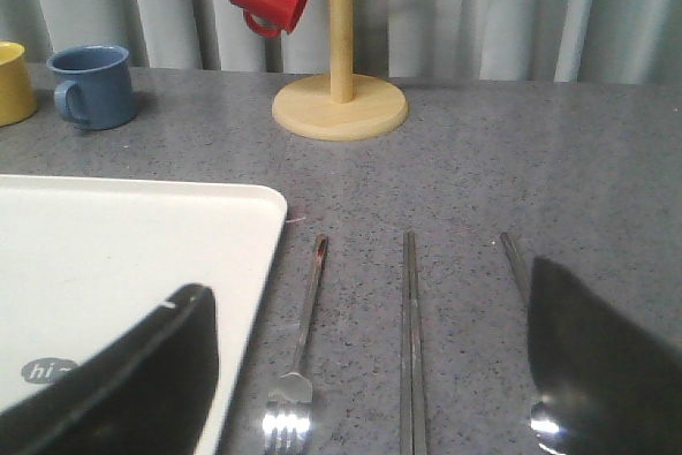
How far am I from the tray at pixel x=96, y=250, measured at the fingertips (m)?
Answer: 0.367 m.
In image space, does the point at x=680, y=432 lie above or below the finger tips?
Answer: Below.
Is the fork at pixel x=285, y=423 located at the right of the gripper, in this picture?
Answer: No.
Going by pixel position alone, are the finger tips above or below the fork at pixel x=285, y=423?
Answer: Above.
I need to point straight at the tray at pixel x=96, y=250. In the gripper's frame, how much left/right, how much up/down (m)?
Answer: Left 0.203 m, down 0.136 m.
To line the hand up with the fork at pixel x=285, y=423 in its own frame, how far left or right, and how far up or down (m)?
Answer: Left 0.047 m, down 0.164 m.
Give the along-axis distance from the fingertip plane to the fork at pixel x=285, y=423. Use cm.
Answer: 13.8 cm.
